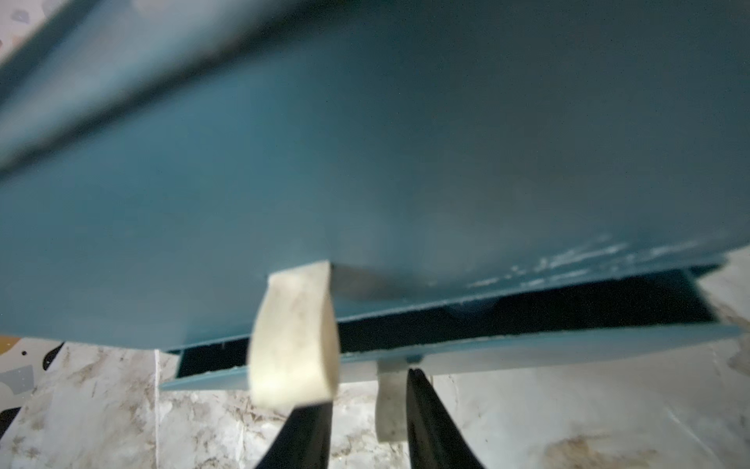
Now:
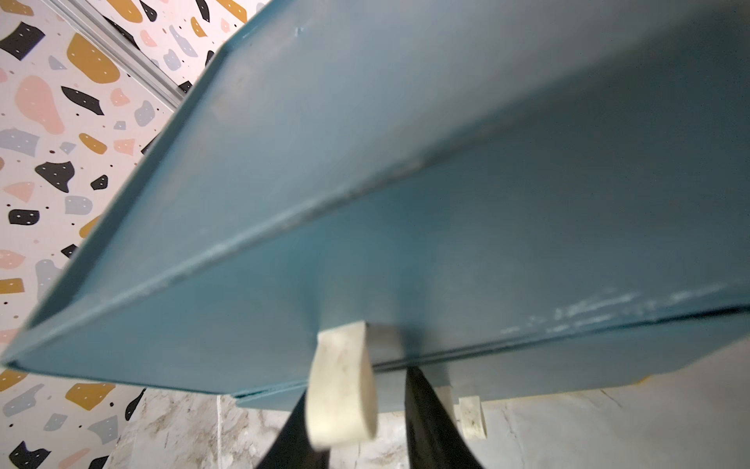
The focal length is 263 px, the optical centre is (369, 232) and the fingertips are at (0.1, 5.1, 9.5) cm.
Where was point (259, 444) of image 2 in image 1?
[201, 393]
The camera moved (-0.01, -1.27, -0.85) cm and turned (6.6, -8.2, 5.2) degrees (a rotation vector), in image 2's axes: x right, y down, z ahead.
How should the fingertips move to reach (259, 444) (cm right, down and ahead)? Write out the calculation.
In image 1: (201, 393)
Lens distortion: small
Corrected for the turn = (201, 393) rotated by (-6.6, 8.2, -5.2) degrees = (255, 437)
Parallax in y = 437 - 444 = -7 px, too small to triangulate
Depth by eye ~ 27.4 cm
Right of the camera ~ -11.5 cm
Down from the camera ~ 20.6 cm
From the fingertips = (right, down, depth) - fingertips = (-11.5, 20.6, 27.4) - (0.1, 5.1, 9.5) = (-11.6, 15.5, 17.9) cm
Between the fingers? no
